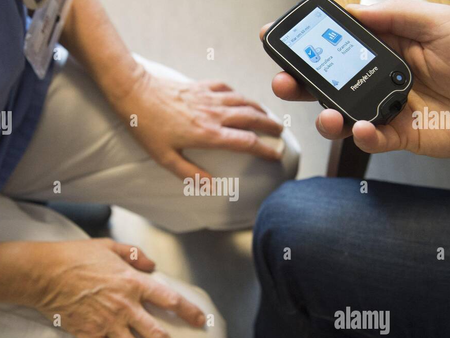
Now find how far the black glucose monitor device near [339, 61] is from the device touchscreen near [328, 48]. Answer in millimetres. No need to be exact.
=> 11
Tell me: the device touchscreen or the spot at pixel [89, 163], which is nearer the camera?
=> device touchscreen
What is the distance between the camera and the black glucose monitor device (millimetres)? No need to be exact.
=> 501
